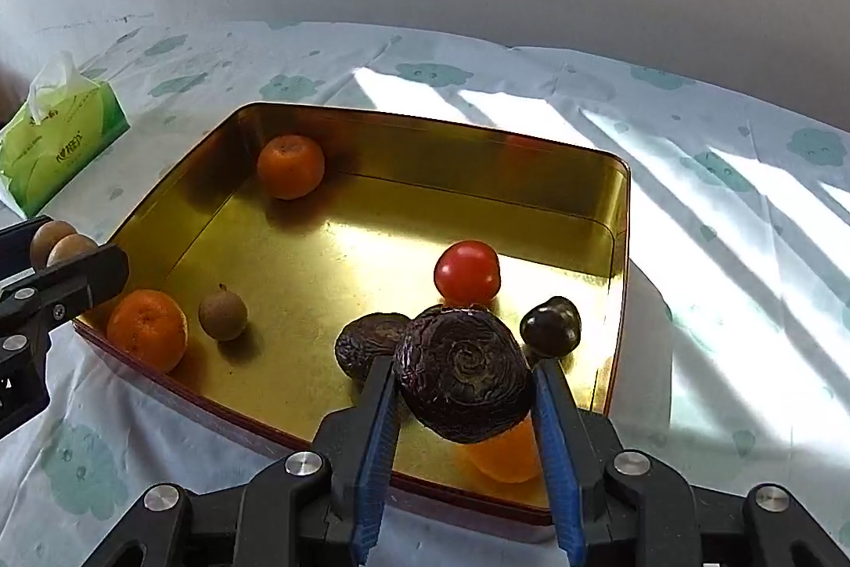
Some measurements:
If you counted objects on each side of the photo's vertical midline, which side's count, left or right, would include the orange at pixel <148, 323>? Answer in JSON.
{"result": "left"}
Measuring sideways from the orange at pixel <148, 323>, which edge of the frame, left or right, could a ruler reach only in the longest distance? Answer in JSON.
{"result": "right"}
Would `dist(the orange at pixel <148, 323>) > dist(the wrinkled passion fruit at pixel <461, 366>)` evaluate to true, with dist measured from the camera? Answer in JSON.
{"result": "yes"}
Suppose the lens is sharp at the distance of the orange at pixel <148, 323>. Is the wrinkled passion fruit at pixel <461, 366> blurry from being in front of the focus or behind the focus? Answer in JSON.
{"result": "in front of the focus"}
